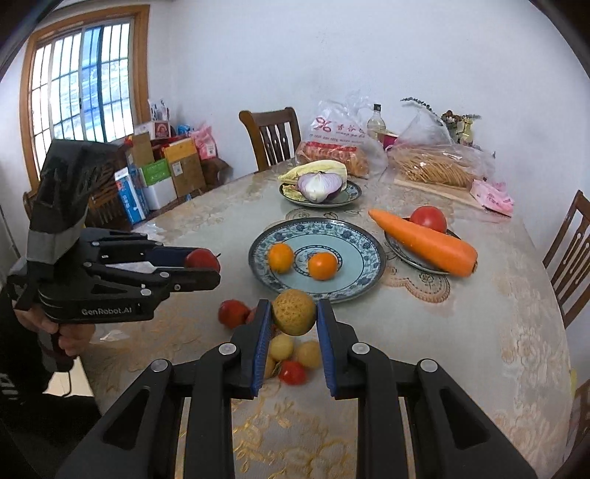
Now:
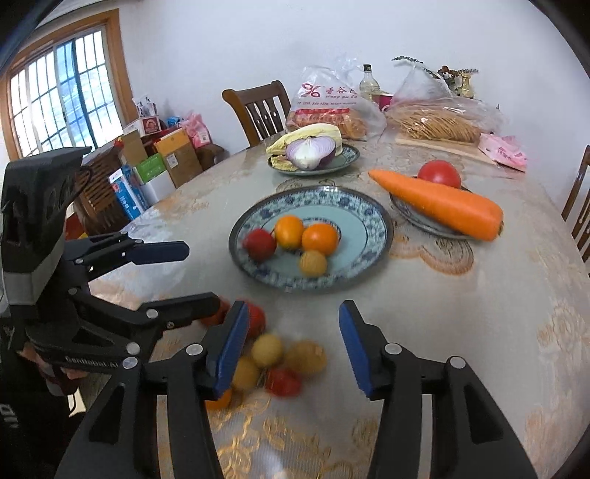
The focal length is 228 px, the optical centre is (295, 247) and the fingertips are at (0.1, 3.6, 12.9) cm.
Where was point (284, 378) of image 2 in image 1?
[293, 370]
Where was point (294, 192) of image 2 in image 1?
[304, 221]
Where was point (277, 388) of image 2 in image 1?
[287, 378]
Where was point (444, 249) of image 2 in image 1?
[426, 282]
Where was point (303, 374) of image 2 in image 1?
[309, 367]
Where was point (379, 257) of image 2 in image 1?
[372, 283]
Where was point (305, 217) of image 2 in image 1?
[313, 244]
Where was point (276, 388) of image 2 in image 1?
[286, 377]
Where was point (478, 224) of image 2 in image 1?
[455, 263]
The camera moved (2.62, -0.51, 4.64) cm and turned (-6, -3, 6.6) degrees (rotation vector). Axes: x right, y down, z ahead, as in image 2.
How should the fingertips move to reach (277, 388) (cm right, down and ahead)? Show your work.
Match in image 1: (287, 378)
Lens distortion: too large to triangulate
Depth by eye ≈ 12.4 cm
Right of the camera ≈ -1.1 cm
Down from the camera ≈ 9.0 cm
From the fingertips = (right, down, depth) - fingertips = (-1.1, 9.0, 12.4) - (0.1, 3.6, 12.9) = (-1.2, 5.4, -0.5) cm
Between the fingers? no
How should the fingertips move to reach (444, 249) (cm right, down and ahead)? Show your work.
Match in image 1: (426, 282)
Lens distortion: too large to triangulate
Depth by eye ≈ 21.0 cm
Right of the camera ≈ 16.3 cm
Down from the camera ≈ 0.2 cm
From the fingertips = (right, down, depth) - fingertips = (16.3, 0.2, 21.0) - (0.1, 3.6, 12.9) = (16.2, -3.4, 8.1) cm
Between the fingers? no
